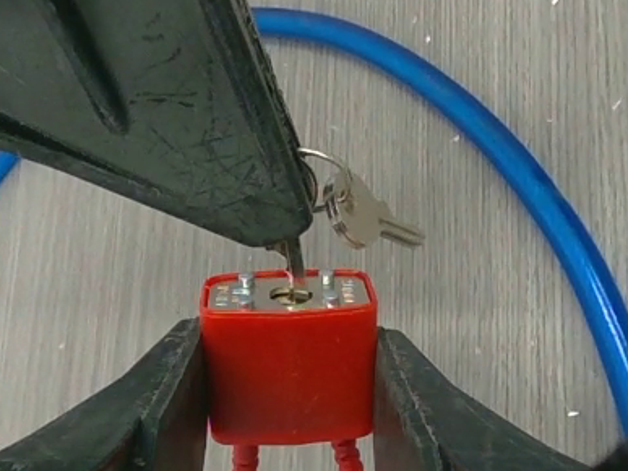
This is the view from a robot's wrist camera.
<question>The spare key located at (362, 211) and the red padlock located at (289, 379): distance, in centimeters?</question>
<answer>3.5</answer>
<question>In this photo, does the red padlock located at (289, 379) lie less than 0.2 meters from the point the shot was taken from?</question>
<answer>Yes</answer>
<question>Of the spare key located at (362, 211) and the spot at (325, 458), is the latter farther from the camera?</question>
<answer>Yes</answer>
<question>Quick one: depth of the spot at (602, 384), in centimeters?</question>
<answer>21.3</answer>
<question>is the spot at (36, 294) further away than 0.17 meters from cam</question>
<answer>Yes</answer>
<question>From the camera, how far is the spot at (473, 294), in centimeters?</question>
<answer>24.4</answer>
